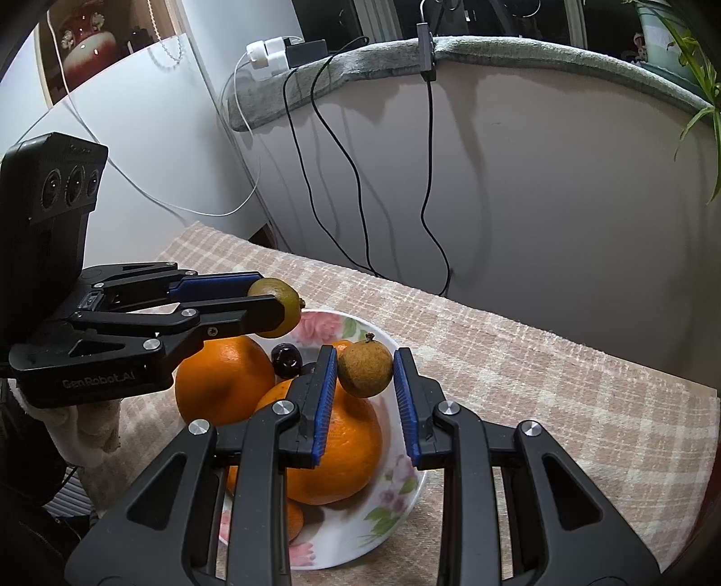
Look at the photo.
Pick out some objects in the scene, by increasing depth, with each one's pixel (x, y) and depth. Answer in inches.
1. orange fruit: [350, 460]; 4.2 in
2. orange fruit: [223, 383]; 5.2 in
3. black power adapter: [297, 55]; 12.3 in

